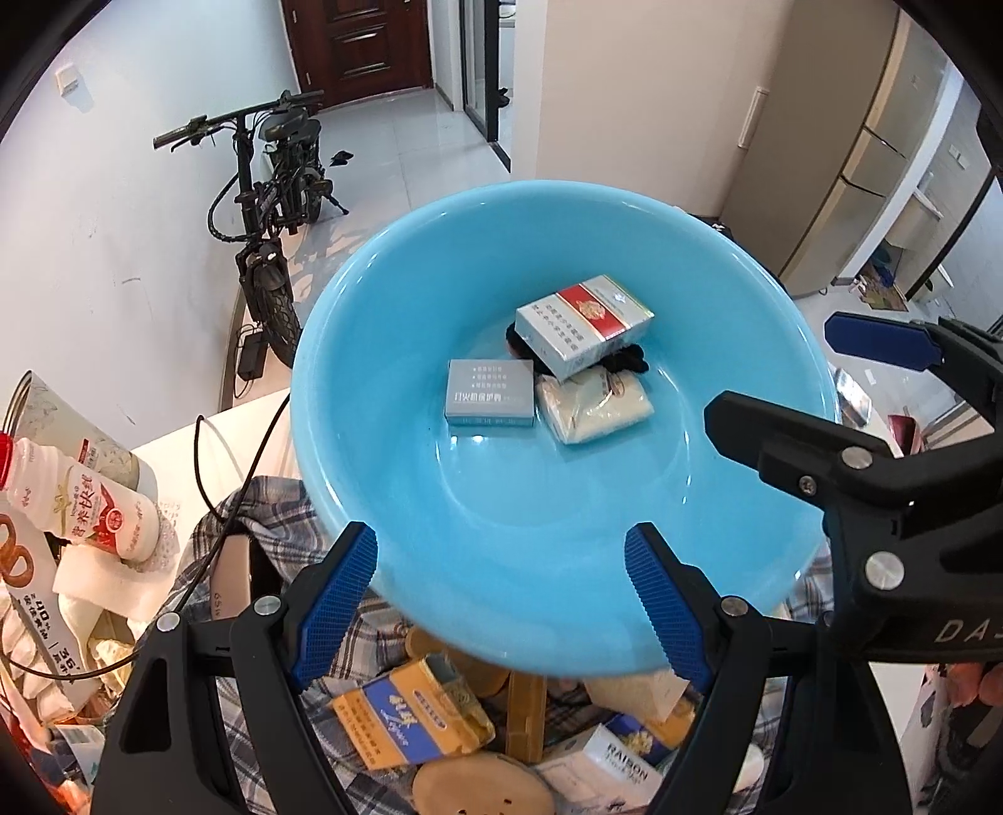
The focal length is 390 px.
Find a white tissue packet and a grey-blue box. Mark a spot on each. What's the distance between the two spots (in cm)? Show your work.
White tissue packet: at (593, 405), depth ≈ 26.4 cm
Grey-blue box: at (491, 392), depth ≈ 27.0 cm
Gap across the image ≈ 7.2 cm
Depth gap = 27.0 - 26.4 = 0.6 cm
Total distance = sqrt(gap across the image^2 + depth gap^2) = sqrt(7.2^2 + 0.6^2) = 7.2 cm
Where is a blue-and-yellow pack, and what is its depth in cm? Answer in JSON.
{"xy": [408, 715], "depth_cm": 15.1}
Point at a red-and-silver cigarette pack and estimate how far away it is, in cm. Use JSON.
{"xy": [583, 323], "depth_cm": 24.8}
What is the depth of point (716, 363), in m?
0.253
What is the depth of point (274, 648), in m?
0.058
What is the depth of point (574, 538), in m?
0.242
